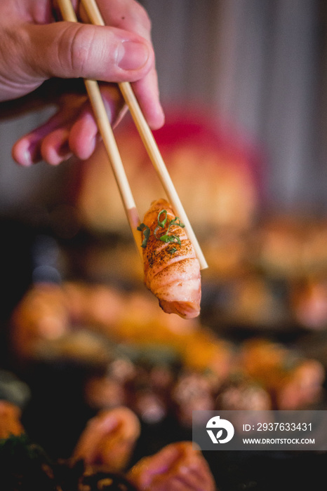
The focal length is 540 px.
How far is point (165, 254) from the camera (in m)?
0.26
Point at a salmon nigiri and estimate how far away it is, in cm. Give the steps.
Position in the image: (170, 262)
Endpoints: (154, 202), (185, 317)
Size in the image = sqrt((185 - 154)^2 + (317 - 202)^2) = 119 px
Physical size: about 5.8 cm
Depth = focal length * physical size / size in the image = 540 * 5.8 / 119 = 26.3 cm
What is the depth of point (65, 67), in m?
0.30
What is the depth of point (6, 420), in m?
0.38
